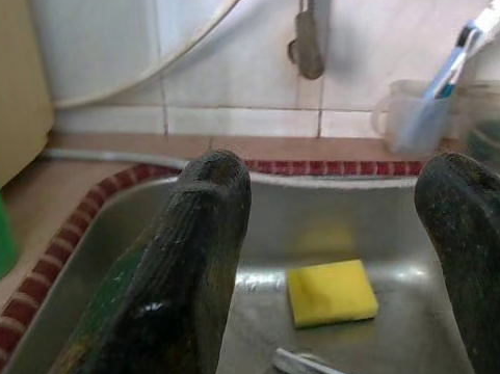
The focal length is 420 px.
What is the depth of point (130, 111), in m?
0.495
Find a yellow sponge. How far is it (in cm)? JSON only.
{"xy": [327, 292], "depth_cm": 46.7}
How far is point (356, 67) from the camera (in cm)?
50.0
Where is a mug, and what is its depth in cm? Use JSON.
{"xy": [416, 123], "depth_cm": 46.9}
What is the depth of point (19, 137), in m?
0.376
